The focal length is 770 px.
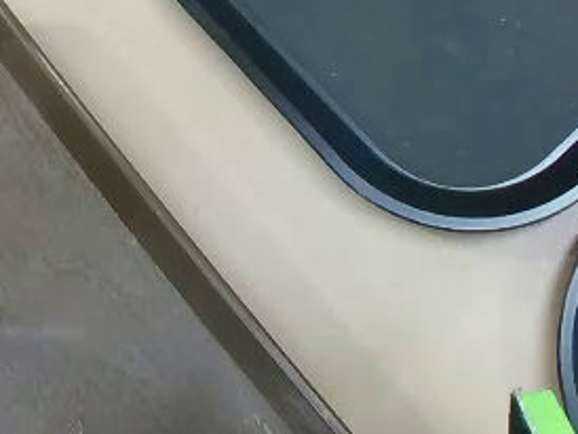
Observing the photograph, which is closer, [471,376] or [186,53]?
[471,376]

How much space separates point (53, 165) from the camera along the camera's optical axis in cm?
25.7

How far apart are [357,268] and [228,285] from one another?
41mm

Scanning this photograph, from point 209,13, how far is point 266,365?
11.9cm

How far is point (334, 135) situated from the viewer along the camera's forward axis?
0.246 meters

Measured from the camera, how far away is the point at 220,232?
249 millimetres

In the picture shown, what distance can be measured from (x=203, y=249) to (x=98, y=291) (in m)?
0.039

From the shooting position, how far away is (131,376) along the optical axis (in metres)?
0.246

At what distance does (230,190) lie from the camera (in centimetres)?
25.0

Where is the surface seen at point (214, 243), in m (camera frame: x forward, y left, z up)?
(0.249, 0.024, -0.009)

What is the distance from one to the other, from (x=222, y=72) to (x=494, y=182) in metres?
0.097

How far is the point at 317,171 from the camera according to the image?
247 mm

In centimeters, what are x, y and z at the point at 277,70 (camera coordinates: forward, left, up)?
(25.1, 0.4, 4.9)

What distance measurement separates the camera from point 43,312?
0.827 feet

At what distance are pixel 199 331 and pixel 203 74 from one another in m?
0.086

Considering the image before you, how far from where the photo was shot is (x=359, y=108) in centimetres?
24.6

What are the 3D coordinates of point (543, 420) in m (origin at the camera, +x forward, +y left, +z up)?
(0.121, -0.043, -0.034)

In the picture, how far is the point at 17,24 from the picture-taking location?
0.253 m

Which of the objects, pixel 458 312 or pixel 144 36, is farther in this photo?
pixel 144 36

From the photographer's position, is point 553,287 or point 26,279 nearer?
point 553,287

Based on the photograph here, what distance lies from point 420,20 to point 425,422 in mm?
131
